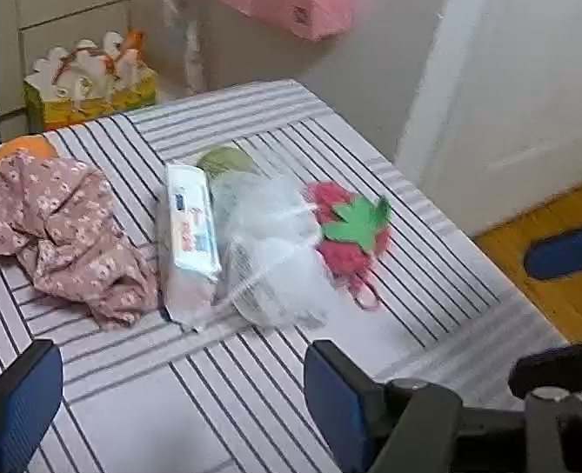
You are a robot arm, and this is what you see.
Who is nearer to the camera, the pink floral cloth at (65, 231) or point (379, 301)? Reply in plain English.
The pink floral cloth at (65, 231).
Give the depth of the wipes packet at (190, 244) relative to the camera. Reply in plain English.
Roughly 31.1 centimetres.
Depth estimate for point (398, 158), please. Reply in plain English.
The depth is 100.6 centimetres.
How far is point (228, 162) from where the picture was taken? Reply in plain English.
About 36.9 centimetres.
